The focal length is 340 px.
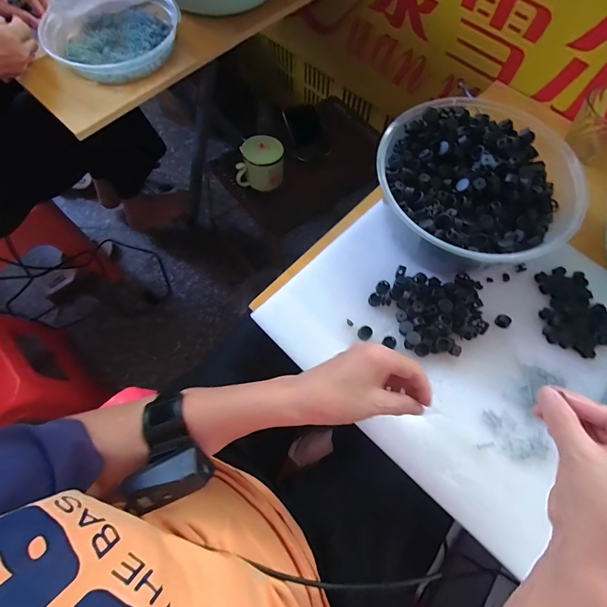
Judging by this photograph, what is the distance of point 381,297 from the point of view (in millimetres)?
452

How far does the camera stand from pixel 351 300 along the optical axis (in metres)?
0.455

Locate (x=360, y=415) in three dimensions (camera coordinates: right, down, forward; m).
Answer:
(0.052, 0.104, 0.314)

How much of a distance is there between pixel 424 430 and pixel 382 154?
34.6 cm

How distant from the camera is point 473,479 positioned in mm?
371

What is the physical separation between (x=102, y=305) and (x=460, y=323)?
1151mm

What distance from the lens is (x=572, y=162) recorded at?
42.3cm

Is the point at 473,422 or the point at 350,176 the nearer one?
the point at 473,422

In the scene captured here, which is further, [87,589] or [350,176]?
[350,176]

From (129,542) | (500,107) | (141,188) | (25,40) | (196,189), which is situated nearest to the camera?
(129,542)

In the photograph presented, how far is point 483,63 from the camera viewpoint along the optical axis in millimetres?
642

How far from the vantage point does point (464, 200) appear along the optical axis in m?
0.429

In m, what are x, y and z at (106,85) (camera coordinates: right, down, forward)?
(-0.357, -0.395, 0.617)

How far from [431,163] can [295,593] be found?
1.685 feet

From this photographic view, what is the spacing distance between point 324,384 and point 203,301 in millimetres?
914

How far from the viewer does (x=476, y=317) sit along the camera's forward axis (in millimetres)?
444

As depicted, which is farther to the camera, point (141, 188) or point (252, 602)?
point (141, 188)

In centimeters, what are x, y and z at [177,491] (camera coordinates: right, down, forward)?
(-10.4, 15.6, 28.2)

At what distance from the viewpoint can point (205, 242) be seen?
1.247m

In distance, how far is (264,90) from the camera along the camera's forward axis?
1389mm

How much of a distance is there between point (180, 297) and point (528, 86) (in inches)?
41.44

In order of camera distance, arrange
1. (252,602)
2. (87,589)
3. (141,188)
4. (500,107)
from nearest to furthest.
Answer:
(87,589) < (252,602) < (500,107) < (141,188)

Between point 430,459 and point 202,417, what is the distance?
259 millimetres
